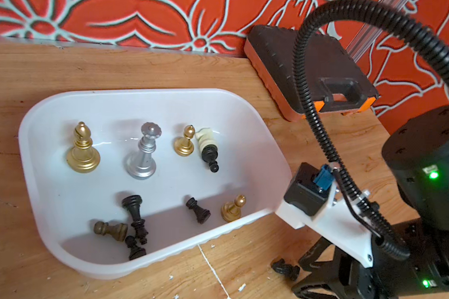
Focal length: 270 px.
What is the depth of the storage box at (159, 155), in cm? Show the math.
True span ≈ 24.9 cm
Edge pixels: (32, 208), (259, 115)
Apparent span = √((259 - 32)² + (208 - 115)²) = 245 px
Distance from the camera = focal length · true span / apparent span = 270 · 24.9 / 245 = 27.4 cm
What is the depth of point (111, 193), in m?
0.275
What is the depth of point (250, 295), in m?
0.289
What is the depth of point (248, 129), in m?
0.356
